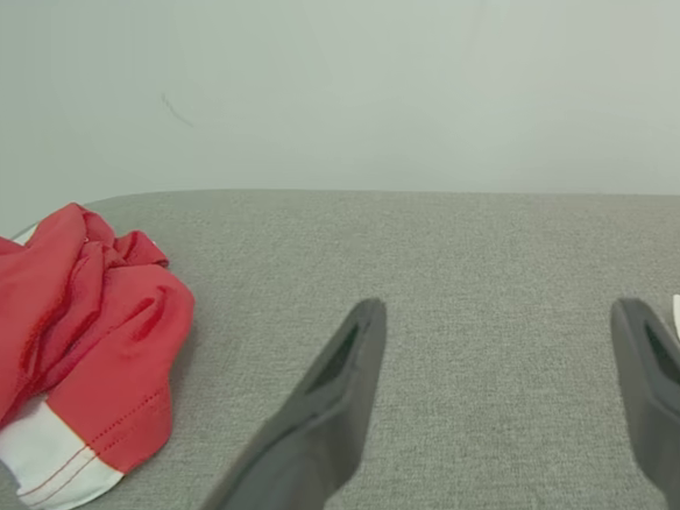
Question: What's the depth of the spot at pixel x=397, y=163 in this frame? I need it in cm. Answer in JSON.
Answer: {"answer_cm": 62}

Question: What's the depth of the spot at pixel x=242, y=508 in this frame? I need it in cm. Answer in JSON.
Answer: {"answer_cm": 7}

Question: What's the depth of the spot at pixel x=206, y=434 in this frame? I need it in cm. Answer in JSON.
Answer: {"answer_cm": 25}

